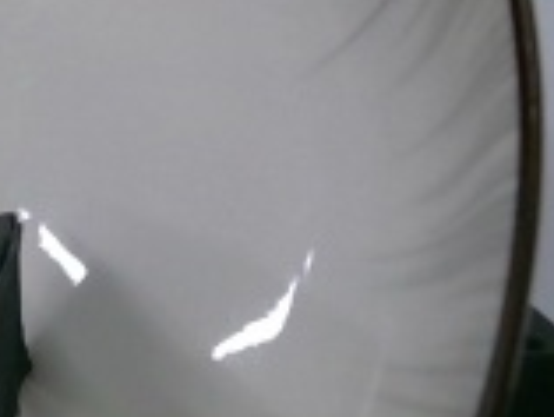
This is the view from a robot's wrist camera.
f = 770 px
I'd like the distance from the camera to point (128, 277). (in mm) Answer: Approximately 120 mm.
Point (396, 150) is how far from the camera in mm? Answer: Around 90 mm.
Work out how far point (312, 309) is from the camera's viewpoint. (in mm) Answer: I'd estimate 94 mm.
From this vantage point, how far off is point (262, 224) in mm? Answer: About 101 mm from the camera.
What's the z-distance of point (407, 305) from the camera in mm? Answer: Roughly 84 mm from the viewpoint.
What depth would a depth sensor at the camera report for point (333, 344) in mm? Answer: Approximately 91 mm.
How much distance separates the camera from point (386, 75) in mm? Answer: Maybe 91 mm.
